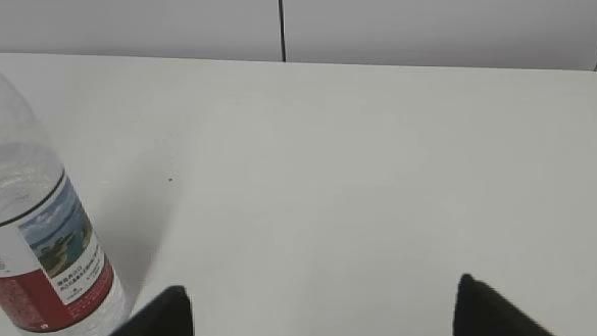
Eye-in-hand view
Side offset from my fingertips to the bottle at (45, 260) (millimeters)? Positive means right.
-143
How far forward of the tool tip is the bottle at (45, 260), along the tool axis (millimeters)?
134
